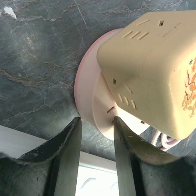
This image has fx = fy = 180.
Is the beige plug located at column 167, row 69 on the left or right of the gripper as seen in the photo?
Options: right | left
right
